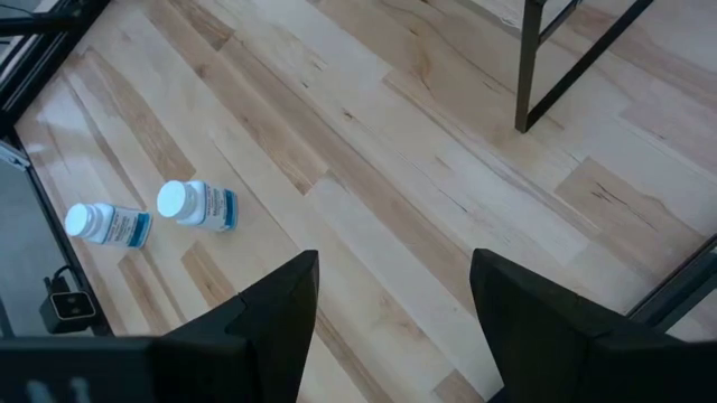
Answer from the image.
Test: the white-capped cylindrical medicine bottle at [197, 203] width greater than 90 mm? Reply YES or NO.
NO
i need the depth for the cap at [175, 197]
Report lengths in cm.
37 cm
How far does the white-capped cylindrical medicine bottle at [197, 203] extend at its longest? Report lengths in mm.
88 mm
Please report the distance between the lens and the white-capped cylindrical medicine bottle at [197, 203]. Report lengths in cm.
39 cm
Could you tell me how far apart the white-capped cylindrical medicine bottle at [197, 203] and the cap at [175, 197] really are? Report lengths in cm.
2 cm
